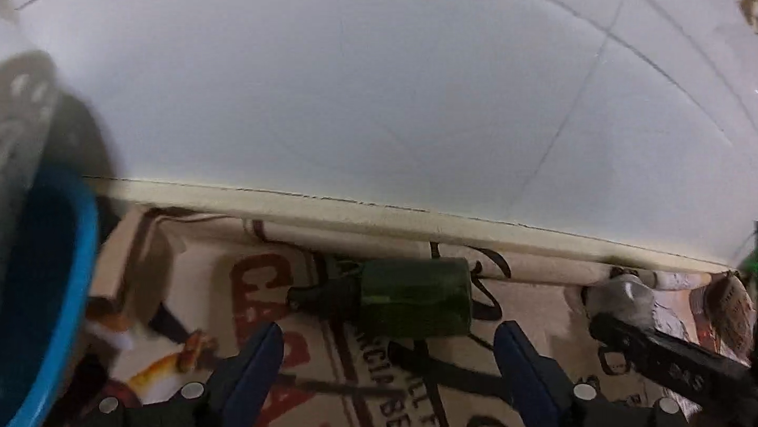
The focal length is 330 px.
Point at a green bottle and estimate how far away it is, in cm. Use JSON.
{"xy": [400, 299], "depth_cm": 15.4}
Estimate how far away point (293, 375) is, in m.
0.143
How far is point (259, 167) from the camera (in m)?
0.167
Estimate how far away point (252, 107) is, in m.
0.140
